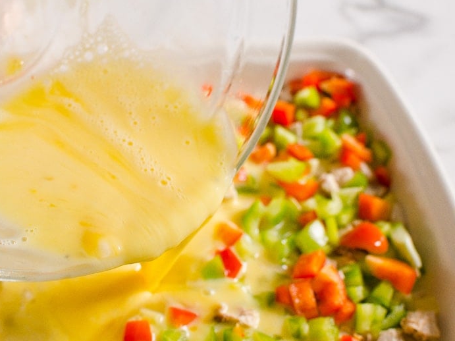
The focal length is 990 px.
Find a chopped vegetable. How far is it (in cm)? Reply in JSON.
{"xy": [392, 272], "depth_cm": 36.9}
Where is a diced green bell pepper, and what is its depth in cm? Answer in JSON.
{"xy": [404, 245], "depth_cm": 37.3}
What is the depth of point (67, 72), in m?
0.343
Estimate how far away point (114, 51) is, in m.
0.342
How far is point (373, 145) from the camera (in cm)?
41.1
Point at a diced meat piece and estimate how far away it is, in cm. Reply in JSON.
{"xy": [238, 316], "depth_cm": 35.7}
